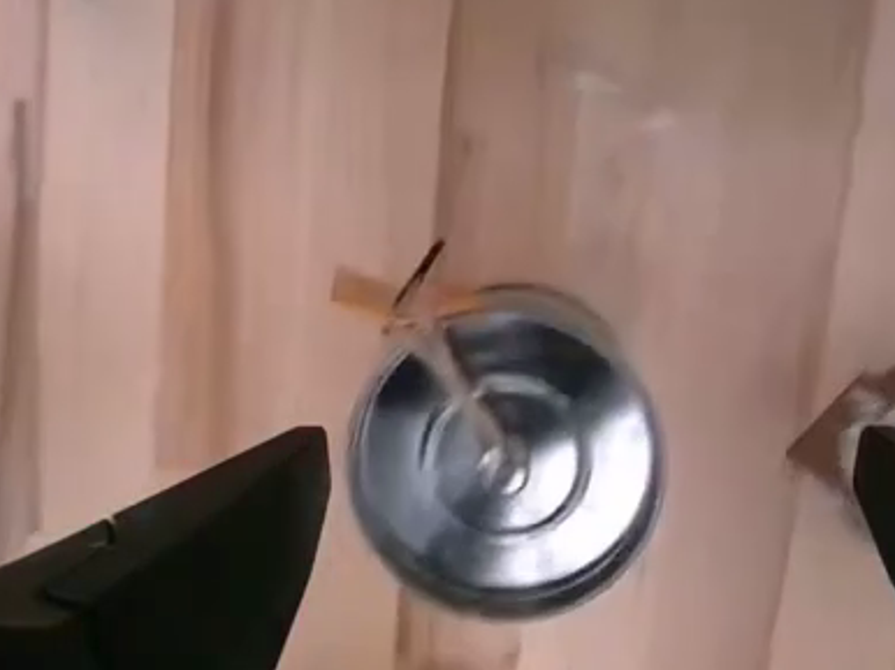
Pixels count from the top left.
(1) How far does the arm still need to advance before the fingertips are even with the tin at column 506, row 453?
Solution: Approximately 64 millimeters
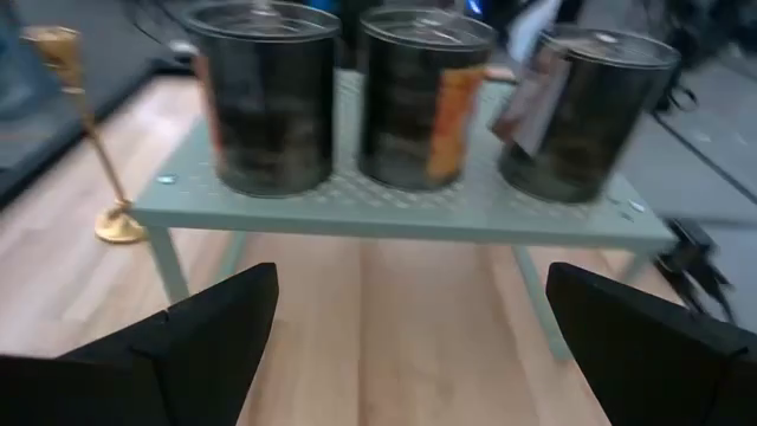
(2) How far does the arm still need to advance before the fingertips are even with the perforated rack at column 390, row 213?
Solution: Approximately 120 millimeters
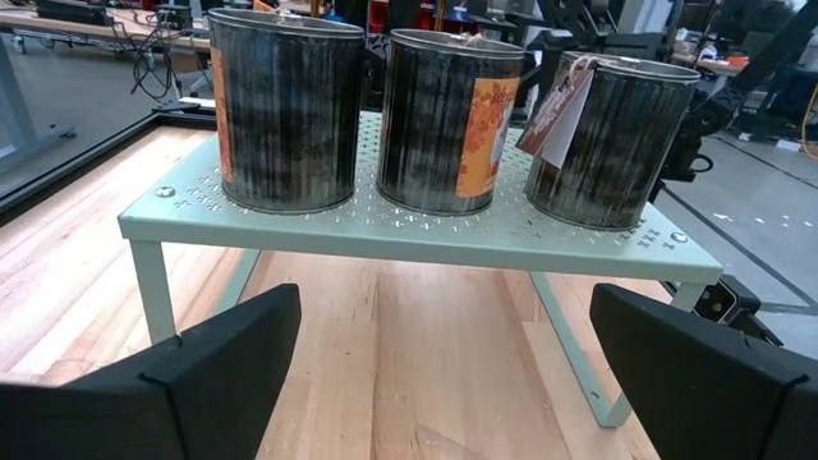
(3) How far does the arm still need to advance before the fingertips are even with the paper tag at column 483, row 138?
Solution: Approximately 132 millimeters
